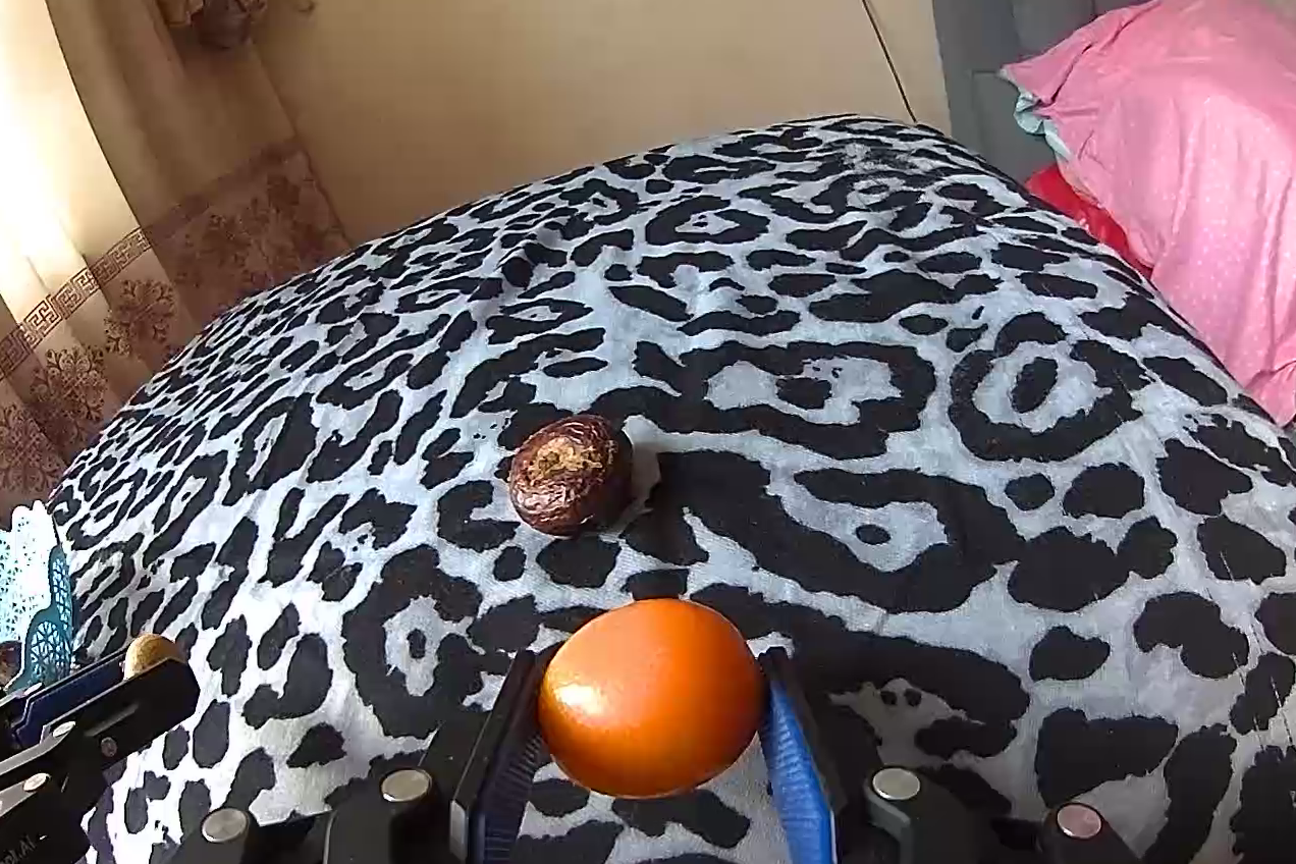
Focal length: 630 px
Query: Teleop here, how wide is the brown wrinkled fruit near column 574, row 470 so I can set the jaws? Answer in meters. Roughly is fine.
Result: I'd say 0.04 meters.
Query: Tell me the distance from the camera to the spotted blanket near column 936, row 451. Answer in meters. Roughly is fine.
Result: Approximately 0.18 meters.
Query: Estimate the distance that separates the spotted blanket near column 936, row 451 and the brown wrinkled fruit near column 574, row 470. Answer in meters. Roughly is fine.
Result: 0.11 meters
